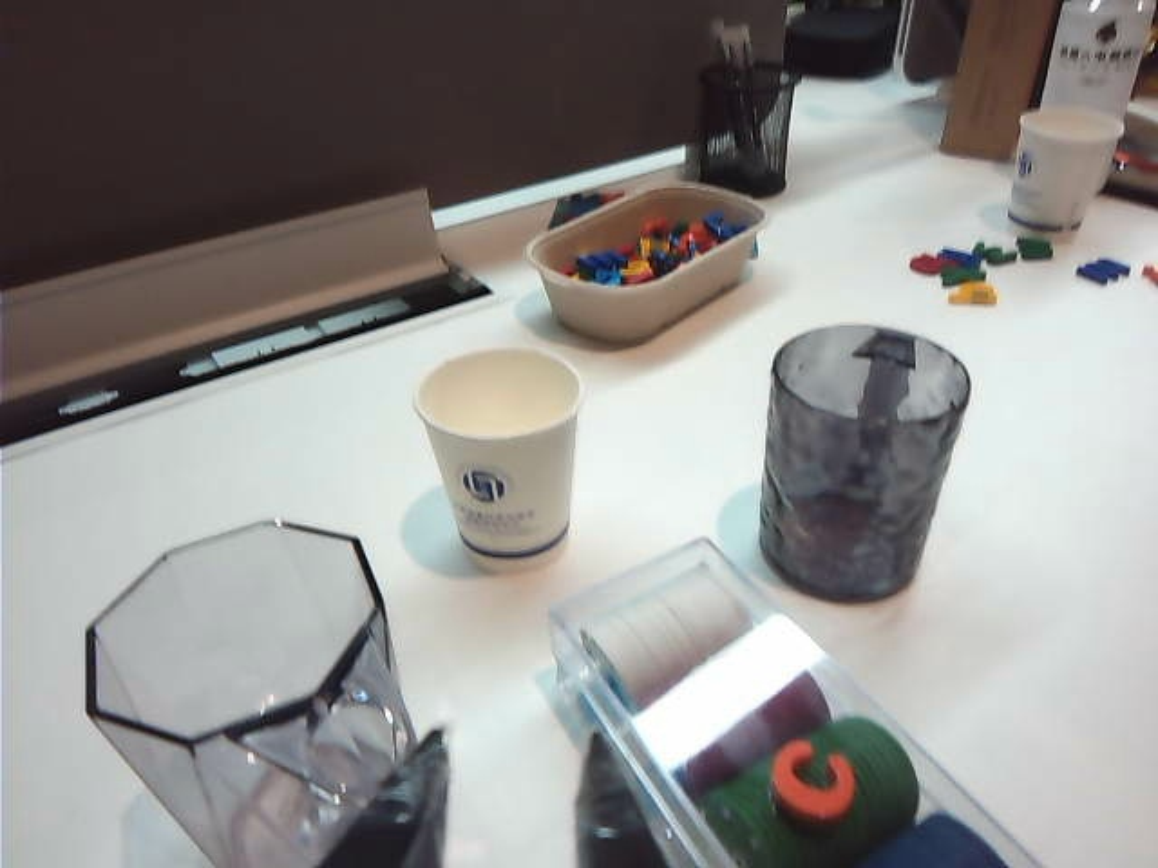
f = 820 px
<question>Guess how far the paper cup located at (498, 454) is from the lens. Give it in inches.</question>
<answer>12.9 inches</answer>
<question>How far should the jaws open to grab the paper cup located at (498, 454), in inches?</question>
<answer>2.4 inches</answer>
<question>how long the paper cup located at (498, 454) is, in inches?</question>
<answer>3.7 inches</answer>
